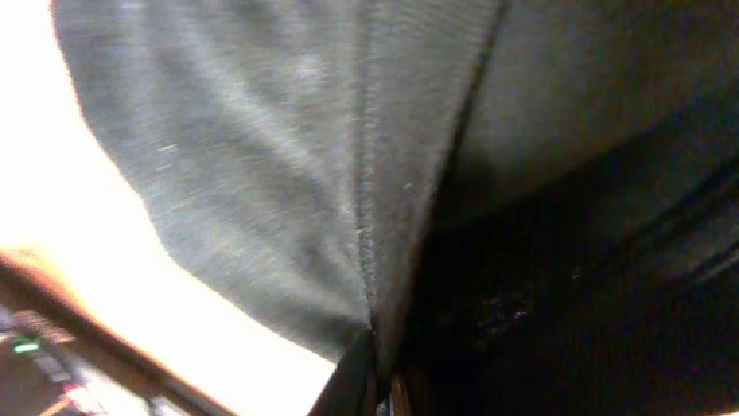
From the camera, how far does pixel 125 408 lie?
34.6cm

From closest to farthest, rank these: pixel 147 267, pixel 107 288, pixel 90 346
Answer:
1. pixel 147 267
2. pixel 107 288
3. pixel 90 346

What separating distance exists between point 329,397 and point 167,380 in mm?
324

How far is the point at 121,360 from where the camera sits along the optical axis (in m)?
0.337

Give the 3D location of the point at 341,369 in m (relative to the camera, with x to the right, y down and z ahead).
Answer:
(-0.005, 0.027, 0.073)

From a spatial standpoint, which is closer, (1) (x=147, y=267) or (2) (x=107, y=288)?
(1) (x=147, y=267)

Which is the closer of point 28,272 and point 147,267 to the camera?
point 147,267

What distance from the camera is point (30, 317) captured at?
33.3cm

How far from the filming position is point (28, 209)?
11.35 inches

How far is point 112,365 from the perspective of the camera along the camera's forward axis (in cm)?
33.3

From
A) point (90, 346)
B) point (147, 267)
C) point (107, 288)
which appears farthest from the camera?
point (90, 346)

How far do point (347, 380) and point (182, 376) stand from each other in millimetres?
306

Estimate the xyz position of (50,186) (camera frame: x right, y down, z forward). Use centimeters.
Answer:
(-18.6, -1.3, 25.8)

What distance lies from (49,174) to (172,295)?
9.7 cm

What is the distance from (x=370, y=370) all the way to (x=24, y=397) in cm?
37.5

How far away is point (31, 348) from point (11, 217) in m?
0.099

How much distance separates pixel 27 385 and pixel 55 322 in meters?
0.047

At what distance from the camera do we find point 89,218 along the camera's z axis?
25.8 centimetres

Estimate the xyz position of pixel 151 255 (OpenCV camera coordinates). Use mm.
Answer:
(-121, 26, 246)

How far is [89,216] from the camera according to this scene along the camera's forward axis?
10.06 inches

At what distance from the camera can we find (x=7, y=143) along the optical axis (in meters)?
0.253

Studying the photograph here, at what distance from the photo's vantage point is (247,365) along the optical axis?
0.270 metres
